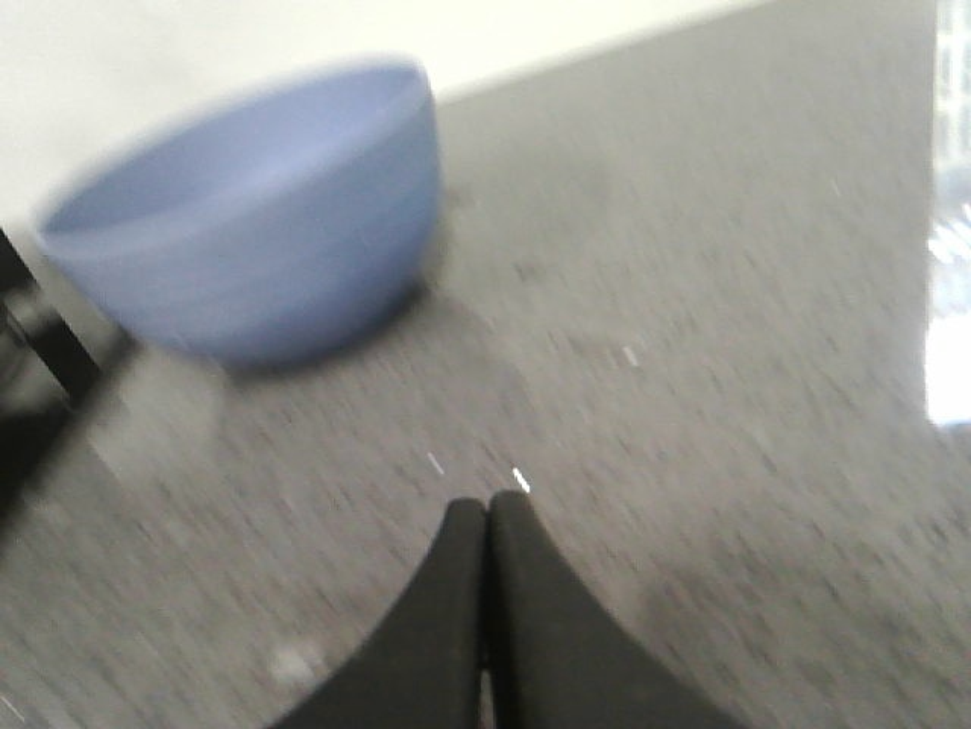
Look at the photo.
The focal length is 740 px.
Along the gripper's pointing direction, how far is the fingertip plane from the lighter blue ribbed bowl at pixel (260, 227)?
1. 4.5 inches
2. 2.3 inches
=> 1.
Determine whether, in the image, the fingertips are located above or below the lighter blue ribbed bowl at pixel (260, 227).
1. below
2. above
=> 1.
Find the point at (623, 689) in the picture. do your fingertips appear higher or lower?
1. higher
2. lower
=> 1.
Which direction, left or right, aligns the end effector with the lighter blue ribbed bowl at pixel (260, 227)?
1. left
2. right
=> 1.
